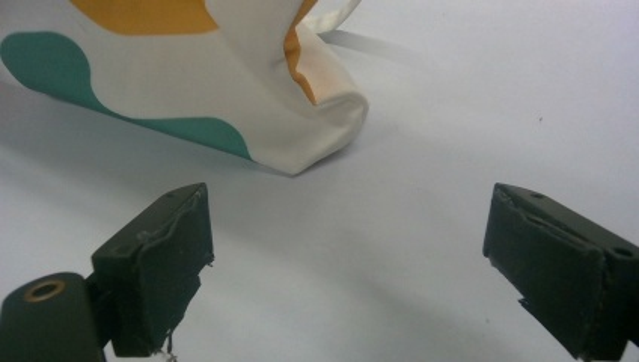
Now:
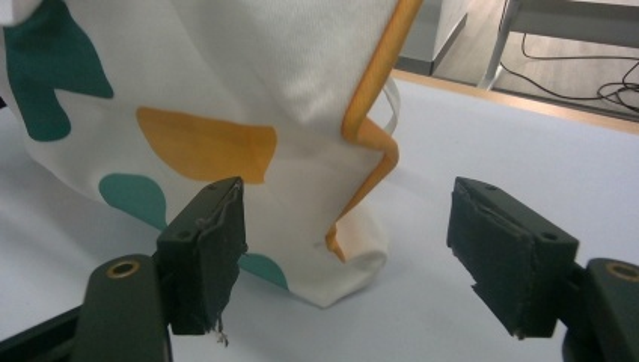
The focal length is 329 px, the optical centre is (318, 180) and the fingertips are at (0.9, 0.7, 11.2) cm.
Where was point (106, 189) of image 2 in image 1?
[9, 55]
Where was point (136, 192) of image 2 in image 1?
[48, 54]
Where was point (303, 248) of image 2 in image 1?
[257, 78]
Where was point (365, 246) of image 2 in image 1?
[339, 84]
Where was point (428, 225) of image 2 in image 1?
[415, 90]
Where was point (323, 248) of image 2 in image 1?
[283, 71]
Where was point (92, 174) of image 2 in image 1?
out of view
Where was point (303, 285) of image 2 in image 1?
[267, 149]
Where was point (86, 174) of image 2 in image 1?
out of view
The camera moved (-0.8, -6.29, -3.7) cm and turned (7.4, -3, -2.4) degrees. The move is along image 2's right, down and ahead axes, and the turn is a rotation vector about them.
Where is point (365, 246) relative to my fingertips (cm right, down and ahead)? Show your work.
Same point in image 1: (339, 84)
Lens distortion: small
With the camera's turn undone = (339, 84) rotated by (-7.4, 3, 2.4) degrees = (359, 130)
Parallax in y = 130 − 246 = -116 px
Pixels from centre = 130 − 180 = -50 px
Depth = (focal length × move down − pixels from centre × move ahead) / parallax = (329 × (-6.29) − (-50) × (-3.7)) / (-116) = (-2069.41 − 185) / (-116) = -2254.41 / (-116) = 19.4 cm
Right of the camera = (x − centre x) × depth / focal length = (365 − 318) × 19.4 / 329 = 2.8 cm
Down from the camera = (y − centre y) × depth / focal length = (246 − 180) × 19.4 / 329 = 3.9 cm
Offset = (right, down, depth) − fingertips = (2.8, 3.9, 19.4) − (0.9, 0.7, 11.2) = (1.9, 3.2, 8.2) cm
If I closed now, would that point be between the fingertips? no
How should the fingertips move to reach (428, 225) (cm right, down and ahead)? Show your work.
Same point in image 1: (415, 90)
Lens distortion: small
With the camera's turn undone = (415, 90) rotated by (-7.4, 3, 2.4) degrees = (434, 138)
Parallax in y = 138 − 225 = -87 px
Pixels from centre = 138 − 180 = -42 px
Depth = (focal length × move down − pixels from centre × move ahead) / parallax = (329 × (-6.29) − (-42) × (-3.7)) / (-87) = (-2069.41 − 155.4) / (-87) = -2224.81 / (-87) = 25.6 cm
Right of the camera = (x − centre x) × depth / focal length = (428 − 318) × 25.6 / 329 = 8.6 cm
Down from the camera = (y − centre y) × depth / focal length = (225 − 180) × 25.6 / 329 = 3.5 cm
Offset = (right, down, depth) − fingertips = (8.6, 3.5, 25.6) − (0.9, 0.7, 11.2) = (7.7, 2.8, 14.4) cm
If I closed now, would that point be between the fingertips? no
